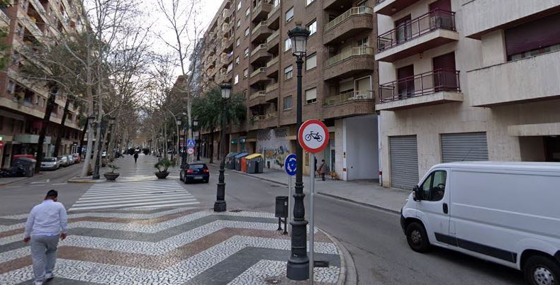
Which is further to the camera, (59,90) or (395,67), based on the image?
(59,90)

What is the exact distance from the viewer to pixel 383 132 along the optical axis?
56.7 ft

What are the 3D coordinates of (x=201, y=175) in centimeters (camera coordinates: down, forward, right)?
(217, 1871, -519)

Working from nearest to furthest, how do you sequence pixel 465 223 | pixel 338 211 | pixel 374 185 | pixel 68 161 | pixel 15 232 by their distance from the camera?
pixel 465 223
pixel 15 232
pixel 338 211
pixel 374 185
pixel 68 161

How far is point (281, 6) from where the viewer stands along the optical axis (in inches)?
1099

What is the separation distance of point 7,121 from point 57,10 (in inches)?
538

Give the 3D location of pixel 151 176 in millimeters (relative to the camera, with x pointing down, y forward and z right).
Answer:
(2730, 22407, -10269)

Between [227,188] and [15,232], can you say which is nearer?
[15,232]

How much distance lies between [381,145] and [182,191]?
38.1ft

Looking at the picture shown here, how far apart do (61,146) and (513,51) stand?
57869mm

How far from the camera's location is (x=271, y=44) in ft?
97.5

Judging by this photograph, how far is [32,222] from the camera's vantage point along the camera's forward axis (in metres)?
4.07

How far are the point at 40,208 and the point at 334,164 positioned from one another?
19225 mm

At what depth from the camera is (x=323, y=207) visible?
1128 centimetres

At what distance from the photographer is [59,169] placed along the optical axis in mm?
30513

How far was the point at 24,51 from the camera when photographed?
18.9 meters

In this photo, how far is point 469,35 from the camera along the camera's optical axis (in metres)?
12.0

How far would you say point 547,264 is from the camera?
4.16 metres

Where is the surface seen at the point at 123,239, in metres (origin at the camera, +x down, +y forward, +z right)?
(2.20, 6.34, -3.55)

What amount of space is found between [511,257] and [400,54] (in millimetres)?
12950

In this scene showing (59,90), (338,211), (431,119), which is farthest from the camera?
(59,90)

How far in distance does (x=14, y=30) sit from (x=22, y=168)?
1178cm

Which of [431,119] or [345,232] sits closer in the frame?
[345,232]
